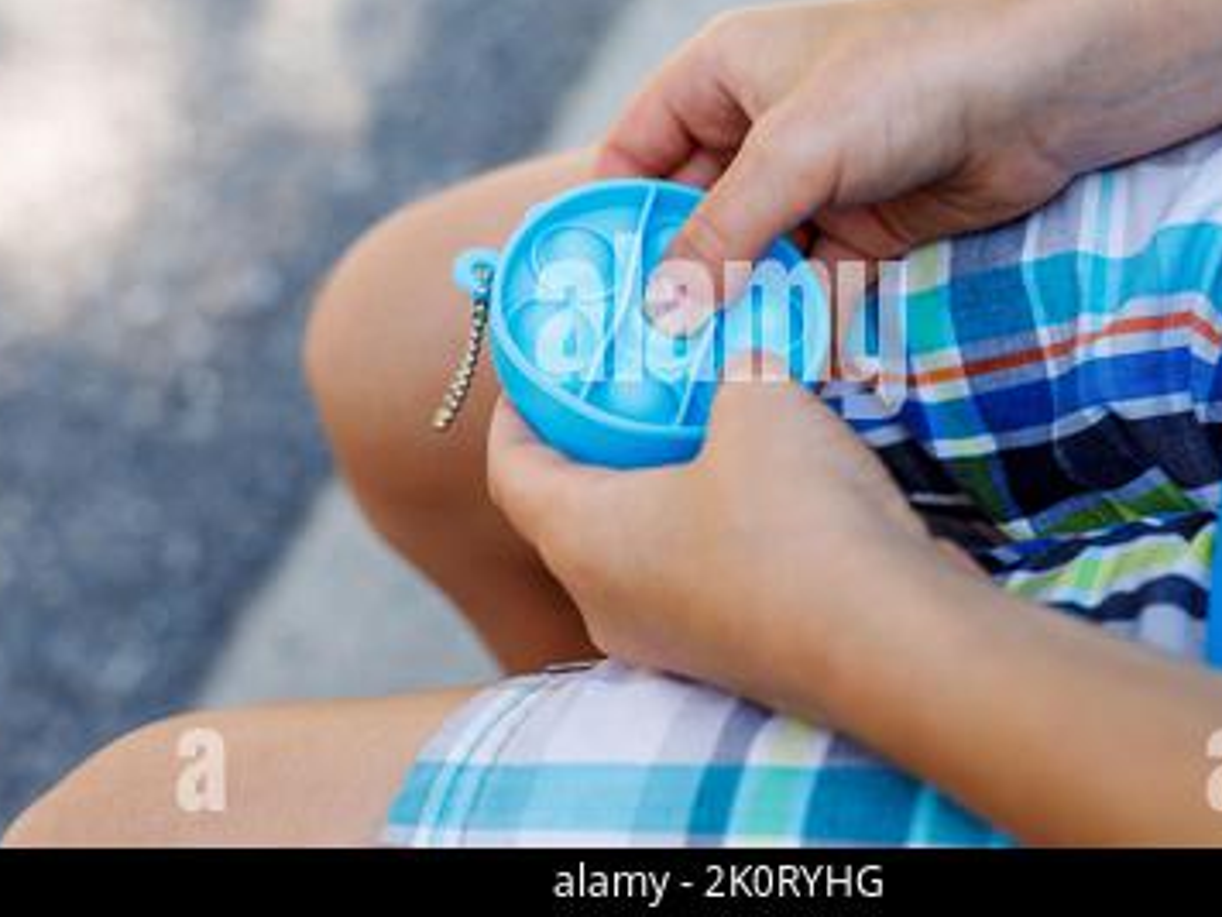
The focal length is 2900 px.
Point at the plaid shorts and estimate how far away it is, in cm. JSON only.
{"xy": [990, 461], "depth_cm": 55.7}
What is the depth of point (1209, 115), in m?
0.548
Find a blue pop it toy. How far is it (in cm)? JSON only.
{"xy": [609, 331], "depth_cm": 54.7}
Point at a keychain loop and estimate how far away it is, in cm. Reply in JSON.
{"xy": [468, 348], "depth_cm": 59.3}
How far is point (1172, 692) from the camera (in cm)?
46.2
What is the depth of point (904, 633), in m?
0.474
